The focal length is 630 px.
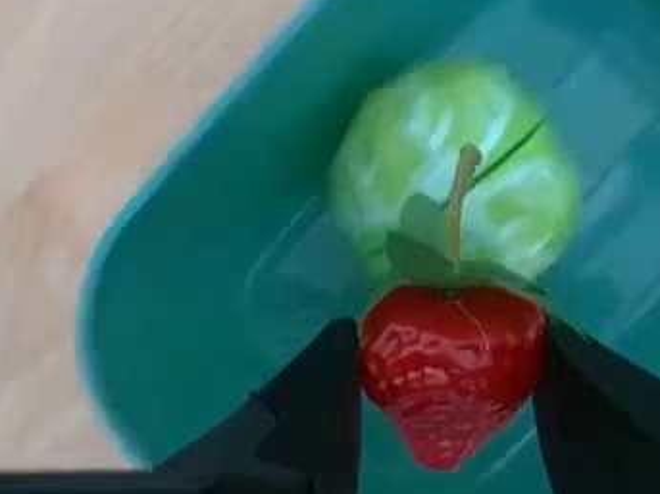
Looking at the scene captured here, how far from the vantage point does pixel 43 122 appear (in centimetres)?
16.9

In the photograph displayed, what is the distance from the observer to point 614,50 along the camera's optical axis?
0.488 ft

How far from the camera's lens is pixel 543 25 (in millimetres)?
151

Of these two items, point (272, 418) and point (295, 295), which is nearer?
point (272, 418)

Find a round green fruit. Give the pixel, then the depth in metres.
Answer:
(445, 172), 0.114 metres

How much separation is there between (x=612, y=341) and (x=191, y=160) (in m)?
0.107

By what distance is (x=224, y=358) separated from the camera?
150mm

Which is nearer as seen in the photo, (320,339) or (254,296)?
(320,339)

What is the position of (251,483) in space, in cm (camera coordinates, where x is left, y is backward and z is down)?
(0.6, -4.7, 1.8)

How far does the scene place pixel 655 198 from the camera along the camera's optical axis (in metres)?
0.148

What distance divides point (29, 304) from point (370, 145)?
0.344ft

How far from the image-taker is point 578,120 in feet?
0.491

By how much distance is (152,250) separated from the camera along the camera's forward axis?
12.4 centimetres

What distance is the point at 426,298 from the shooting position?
9.6cm

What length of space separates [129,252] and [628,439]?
89mm

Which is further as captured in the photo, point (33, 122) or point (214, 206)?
point (33, 122)

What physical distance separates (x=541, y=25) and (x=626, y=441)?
11.6 centimetres

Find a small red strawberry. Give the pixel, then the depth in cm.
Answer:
(451,366), 8.8 cm

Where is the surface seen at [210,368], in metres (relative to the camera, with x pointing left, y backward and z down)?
(0.027, -0.144, 0.027)
